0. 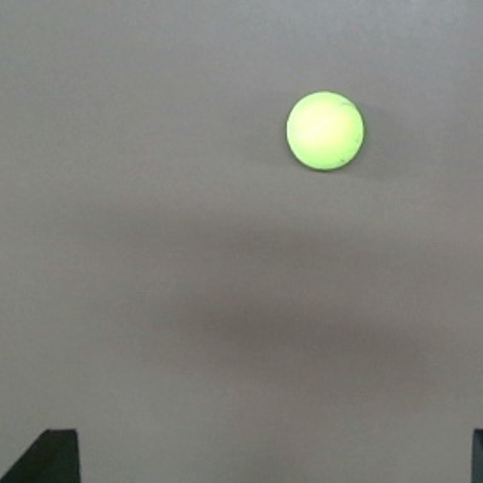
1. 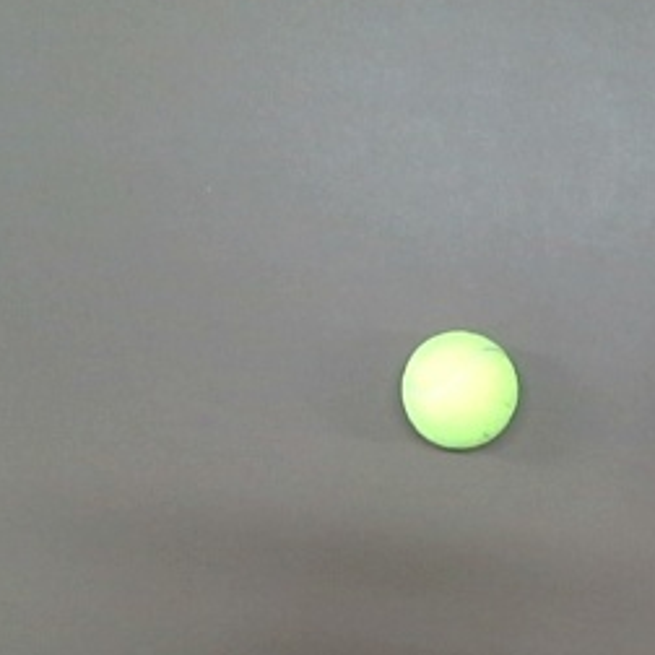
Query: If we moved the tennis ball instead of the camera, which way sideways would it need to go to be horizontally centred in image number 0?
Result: left
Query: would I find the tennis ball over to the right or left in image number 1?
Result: right
